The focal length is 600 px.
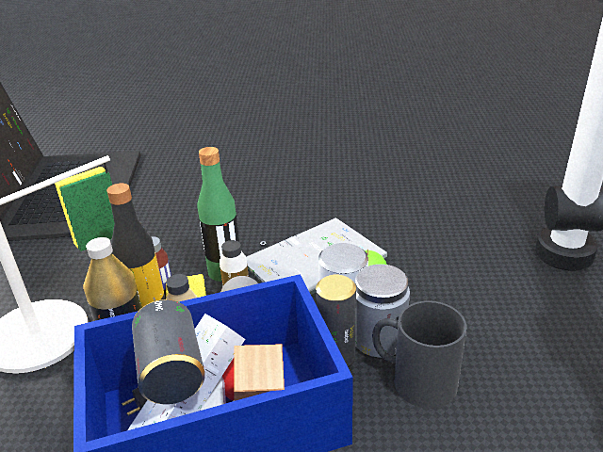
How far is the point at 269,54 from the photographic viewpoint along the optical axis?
80.87 inches

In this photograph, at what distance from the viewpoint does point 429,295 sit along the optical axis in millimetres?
963

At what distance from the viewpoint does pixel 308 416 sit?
68.2cm

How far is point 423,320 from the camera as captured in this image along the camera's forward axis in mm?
800

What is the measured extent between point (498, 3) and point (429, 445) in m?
2.28

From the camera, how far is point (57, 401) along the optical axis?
2.673 ft

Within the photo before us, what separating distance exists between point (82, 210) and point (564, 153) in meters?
1.05

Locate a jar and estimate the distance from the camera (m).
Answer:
(379, 304), 0.798 m

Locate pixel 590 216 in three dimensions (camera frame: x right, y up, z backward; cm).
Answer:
(46.5, 1.6, -94.9)

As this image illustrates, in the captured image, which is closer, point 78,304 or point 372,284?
point 372,284

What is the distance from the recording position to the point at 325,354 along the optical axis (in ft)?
2.38

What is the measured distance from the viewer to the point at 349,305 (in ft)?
2.55

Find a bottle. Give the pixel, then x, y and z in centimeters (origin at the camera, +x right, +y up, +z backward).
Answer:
[134,245], at (-23.7, -2.8, -85.3)

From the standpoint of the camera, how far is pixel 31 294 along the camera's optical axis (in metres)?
1.01

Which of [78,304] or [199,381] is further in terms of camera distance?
[78,304]

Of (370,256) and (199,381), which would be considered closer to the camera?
(199,381)

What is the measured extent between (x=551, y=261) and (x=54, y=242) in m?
0.90

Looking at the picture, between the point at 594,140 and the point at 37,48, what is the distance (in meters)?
2.01

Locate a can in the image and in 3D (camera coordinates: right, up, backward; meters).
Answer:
[167, 352], at (-0.148, -0.140, -0.659)

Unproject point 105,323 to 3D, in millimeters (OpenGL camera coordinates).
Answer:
(-248, -124, -763)
